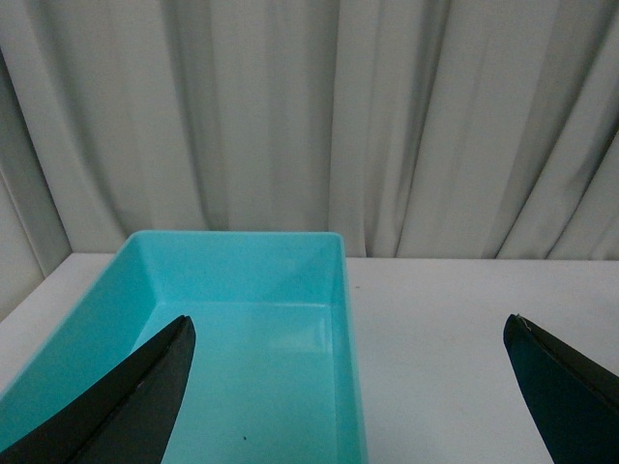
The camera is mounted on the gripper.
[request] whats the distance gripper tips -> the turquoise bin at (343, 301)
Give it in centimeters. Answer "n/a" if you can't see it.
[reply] Distance is 25 cm.
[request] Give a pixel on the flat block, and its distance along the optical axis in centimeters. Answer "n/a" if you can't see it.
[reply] n/a
